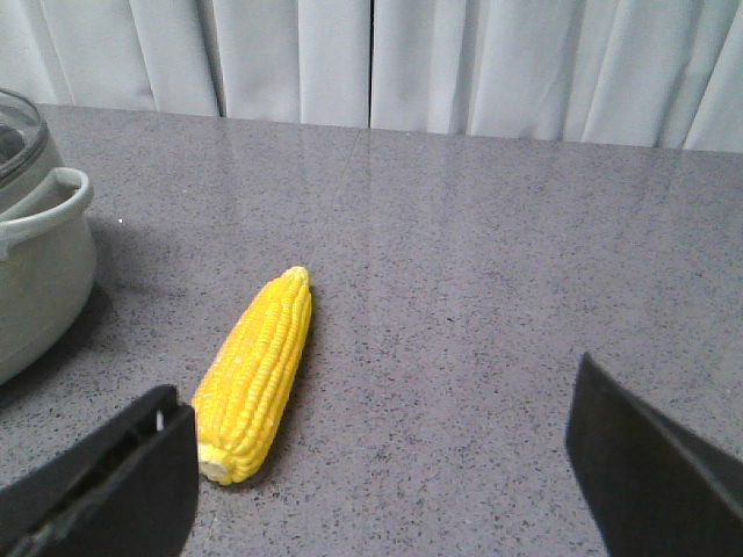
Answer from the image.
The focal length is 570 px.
the corn ahead of fingertips along the gripper's pointing direction	17.4 cm
the corn L/R of the fingertips	left
finger-to-pot side handle gap	28.2 cm
